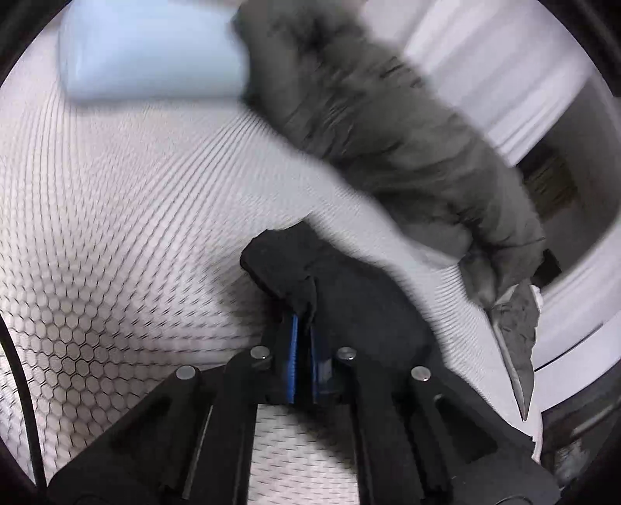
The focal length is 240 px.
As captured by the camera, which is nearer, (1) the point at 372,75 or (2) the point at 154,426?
(2) the point at 154,426

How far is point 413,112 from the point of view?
0.344 meters

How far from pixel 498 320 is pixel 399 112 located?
58.8 cm

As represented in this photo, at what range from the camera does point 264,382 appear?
0.071 m

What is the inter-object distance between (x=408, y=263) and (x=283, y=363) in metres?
0.313

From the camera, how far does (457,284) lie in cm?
44.7

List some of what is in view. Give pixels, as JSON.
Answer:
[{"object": "pale blue pillow", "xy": [151, 51]}]

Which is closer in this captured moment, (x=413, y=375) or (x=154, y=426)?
(x=154, y=426)

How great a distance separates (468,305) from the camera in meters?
0.429

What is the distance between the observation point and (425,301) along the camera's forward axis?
0.313 m

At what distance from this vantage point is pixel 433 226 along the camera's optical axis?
1.441 ft

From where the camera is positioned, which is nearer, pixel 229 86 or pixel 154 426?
pixel 154 426

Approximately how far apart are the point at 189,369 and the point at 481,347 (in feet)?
1.670

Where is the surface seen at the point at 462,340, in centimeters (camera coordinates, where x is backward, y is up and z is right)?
(-32.2, -15.2, 25.8)

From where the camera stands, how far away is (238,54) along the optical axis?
0.956 ft

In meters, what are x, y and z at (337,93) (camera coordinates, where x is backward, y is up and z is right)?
(-0.343, 0.261, 0.050)

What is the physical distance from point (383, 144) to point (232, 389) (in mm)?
409

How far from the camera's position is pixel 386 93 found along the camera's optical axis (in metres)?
0.337
